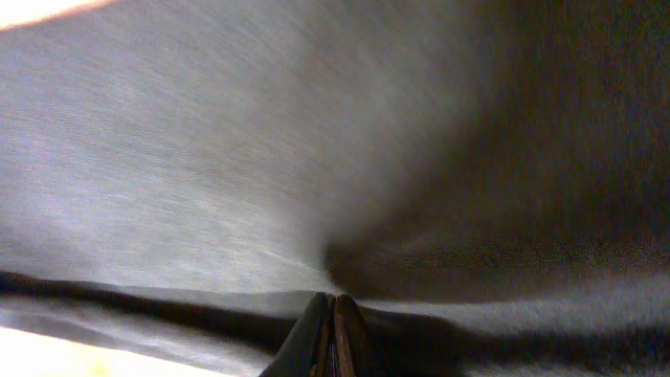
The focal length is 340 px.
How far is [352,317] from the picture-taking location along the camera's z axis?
75 mm

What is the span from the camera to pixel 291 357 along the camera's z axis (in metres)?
0.059

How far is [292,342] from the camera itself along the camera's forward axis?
65 millimetres

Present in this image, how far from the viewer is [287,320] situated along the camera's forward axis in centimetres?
12.4

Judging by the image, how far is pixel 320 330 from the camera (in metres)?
0.073
